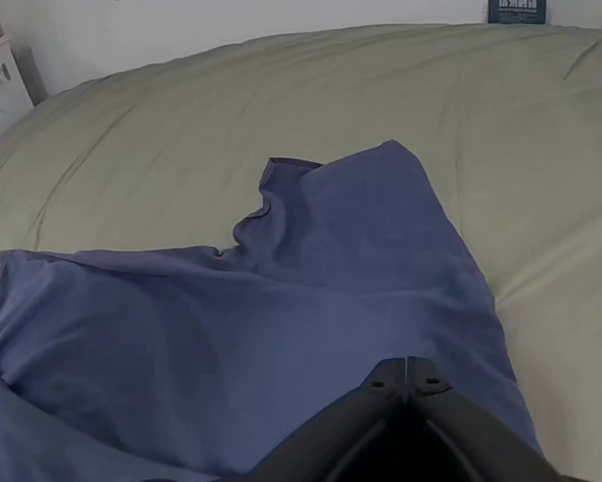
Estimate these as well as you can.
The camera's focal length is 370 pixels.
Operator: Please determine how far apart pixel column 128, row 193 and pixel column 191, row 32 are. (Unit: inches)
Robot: 34.4
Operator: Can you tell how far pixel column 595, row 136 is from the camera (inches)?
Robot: 12.5
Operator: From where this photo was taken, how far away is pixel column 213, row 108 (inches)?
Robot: 24.2
